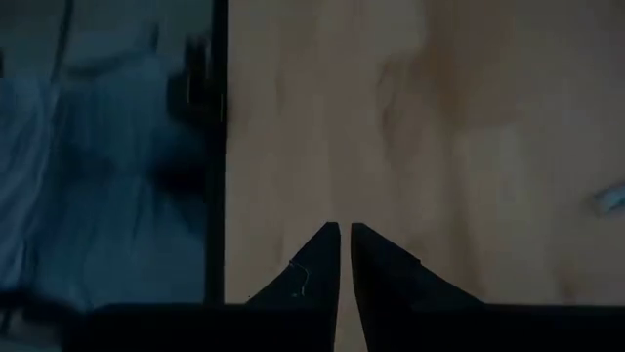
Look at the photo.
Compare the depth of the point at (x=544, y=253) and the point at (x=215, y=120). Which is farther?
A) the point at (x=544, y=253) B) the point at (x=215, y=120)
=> B
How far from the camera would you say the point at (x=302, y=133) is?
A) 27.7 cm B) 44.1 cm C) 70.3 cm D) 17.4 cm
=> A
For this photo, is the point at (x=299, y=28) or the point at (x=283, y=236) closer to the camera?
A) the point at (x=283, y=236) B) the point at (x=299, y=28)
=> A
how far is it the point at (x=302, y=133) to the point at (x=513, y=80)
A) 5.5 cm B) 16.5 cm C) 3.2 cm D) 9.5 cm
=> B
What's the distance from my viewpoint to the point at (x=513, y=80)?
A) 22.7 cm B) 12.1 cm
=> A
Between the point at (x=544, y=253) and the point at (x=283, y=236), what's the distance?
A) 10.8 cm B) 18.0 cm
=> B
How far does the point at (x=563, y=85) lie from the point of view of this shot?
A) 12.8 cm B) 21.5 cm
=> B
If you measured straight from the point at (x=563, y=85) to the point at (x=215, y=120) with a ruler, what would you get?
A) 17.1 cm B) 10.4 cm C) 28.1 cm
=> C
